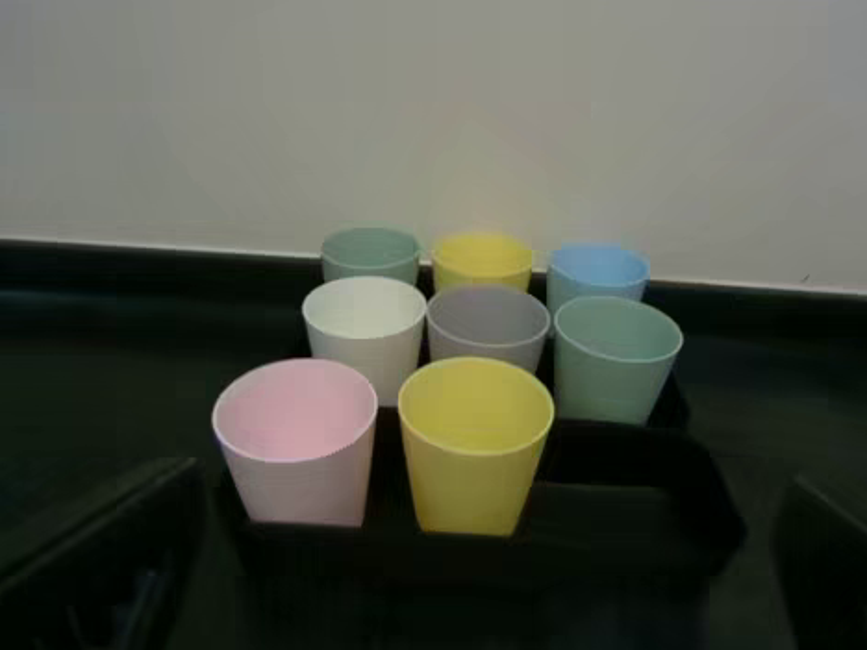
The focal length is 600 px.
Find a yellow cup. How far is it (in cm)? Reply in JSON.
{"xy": [475, 402], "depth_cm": 33.4}
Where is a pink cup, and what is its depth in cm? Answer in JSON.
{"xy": [297, 408], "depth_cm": 32.7}
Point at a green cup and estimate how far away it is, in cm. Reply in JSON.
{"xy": [617, 341], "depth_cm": 41.1}
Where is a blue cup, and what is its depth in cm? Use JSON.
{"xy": [614, 262], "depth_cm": 48.9}
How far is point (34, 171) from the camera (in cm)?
50.9
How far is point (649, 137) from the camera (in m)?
0.466
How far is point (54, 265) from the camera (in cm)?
54.1
